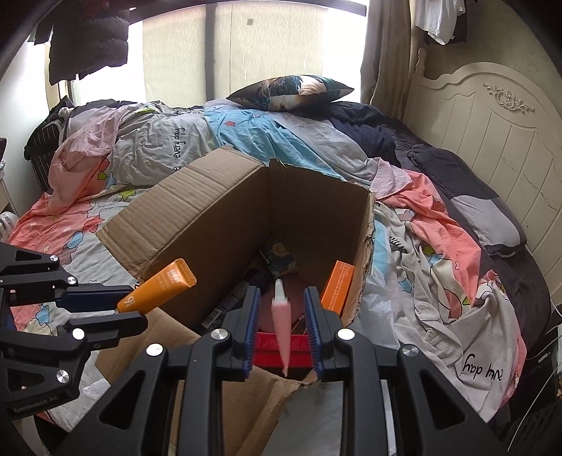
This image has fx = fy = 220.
what depth is the bed at pixel (457, 281) at
A rough figure will do. Tell me briefly.
Answer: Somewhere near 281 mm.
